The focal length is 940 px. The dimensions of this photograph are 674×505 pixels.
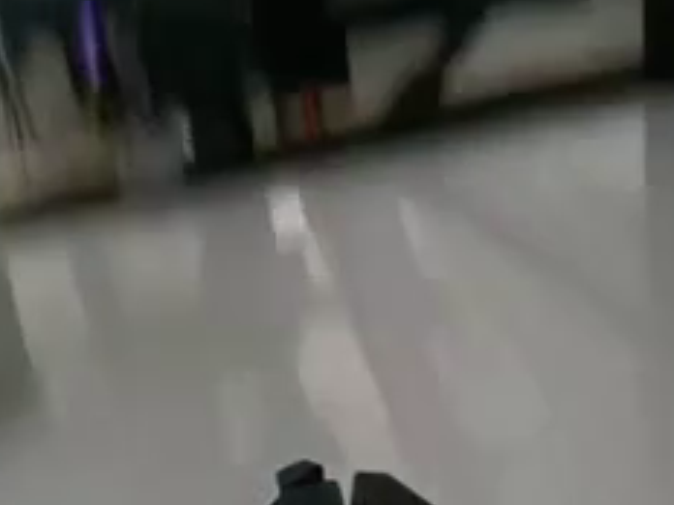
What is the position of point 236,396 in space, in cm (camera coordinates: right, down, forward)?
(-4.3, 6.1, 39.4)

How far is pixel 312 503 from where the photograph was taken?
9.4cm

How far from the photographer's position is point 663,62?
65.2 cm

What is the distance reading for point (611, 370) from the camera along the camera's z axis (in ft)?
1.21

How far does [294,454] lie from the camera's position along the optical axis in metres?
0.35

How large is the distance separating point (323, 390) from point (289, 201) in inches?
7.34

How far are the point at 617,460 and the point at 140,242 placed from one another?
0.31m

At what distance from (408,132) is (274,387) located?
26.5cm

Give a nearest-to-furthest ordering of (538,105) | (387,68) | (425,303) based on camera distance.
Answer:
(425,303), (538,105), (387,68)

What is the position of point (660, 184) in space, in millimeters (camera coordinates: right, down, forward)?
(163, -33, 496)

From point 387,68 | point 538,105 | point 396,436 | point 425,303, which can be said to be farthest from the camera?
point 387,68

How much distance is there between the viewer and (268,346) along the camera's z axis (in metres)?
0.42

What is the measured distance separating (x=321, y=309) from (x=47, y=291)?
16.6 centimetres

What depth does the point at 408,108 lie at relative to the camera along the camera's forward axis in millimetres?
647

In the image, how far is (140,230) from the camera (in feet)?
1.82

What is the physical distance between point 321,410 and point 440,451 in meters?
0.06

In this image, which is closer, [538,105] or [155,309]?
[155,309]

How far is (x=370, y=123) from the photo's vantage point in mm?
638

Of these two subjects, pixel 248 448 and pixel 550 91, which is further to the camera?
pixel 550 91

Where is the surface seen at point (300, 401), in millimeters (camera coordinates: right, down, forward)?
(-15, 62, 382)

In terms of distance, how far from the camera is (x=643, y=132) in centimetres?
55.1

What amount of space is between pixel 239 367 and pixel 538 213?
0.584ft
